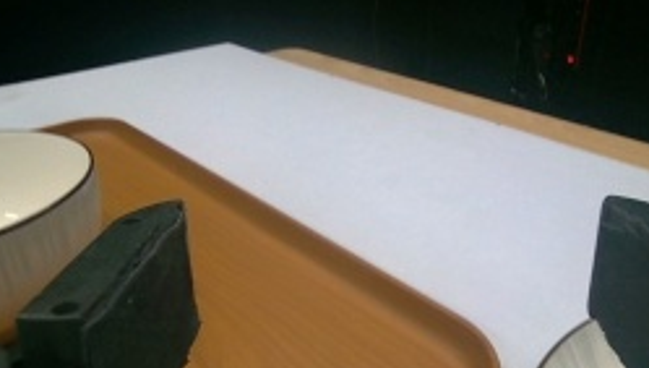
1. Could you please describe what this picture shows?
A brown wood-look tray and a pale bowl with a dark rim sit on a white-covered table, with dark gripper fingers at the edges of the view and a dark background behind.
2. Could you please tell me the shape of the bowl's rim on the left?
Round
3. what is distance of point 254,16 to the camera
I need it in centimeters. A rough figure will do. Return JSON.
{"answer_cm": 130}
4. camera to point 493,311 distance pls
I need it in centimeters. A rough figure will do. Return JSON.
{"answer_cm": 25}
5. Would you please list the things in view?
Tray, bowl, part of another pale dark-rimmed item, white-covered table, gripper fingers
